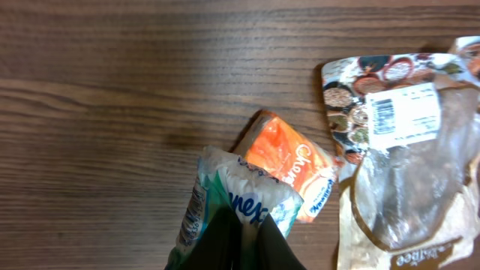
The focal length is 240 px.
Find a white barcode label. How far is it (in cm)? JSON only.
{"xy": [403, 108], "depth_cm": 16.6}
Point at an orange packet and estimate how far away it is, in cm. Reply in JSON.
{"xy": [274, 147], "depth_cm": 16.3}
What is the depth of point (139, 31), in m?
0.155
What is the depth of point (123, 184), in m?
0.178
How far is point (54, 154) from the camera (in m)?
0.165
